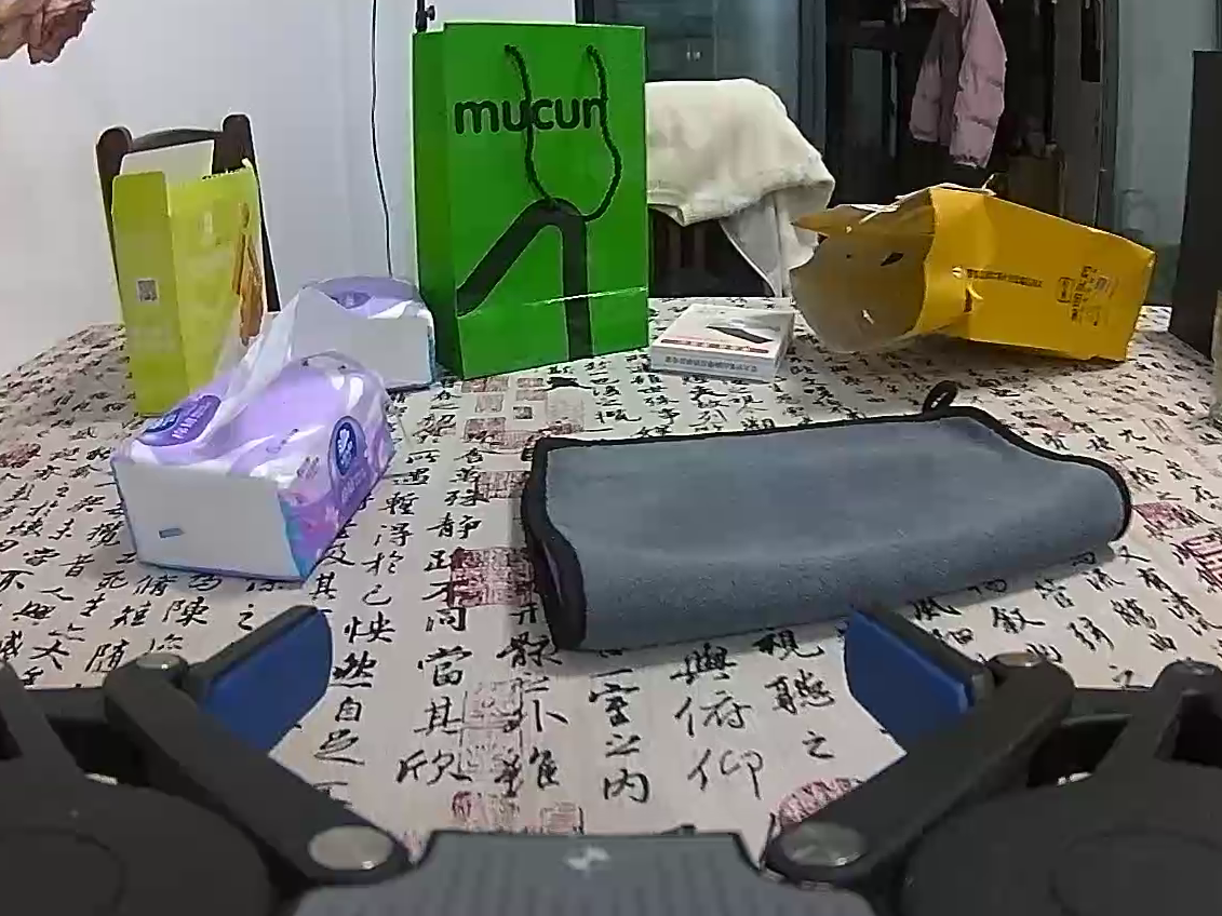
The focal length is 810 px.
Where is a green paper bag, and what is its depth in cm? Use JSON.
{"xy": [531, 130], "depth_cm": 57.3}
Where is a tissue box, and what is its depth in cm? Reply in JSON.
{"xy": [399, 340], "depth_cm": 57.1}
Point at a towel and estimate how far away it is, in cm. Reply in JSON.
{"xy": [729, 160], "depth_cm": 146.1}
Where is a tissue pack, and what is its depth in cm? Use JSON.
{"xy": [255, 471], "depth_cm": 32.9}
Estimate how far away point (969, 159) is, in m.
2.48
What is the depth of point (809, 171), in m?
1.45
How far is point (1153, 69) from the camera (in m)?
1.95
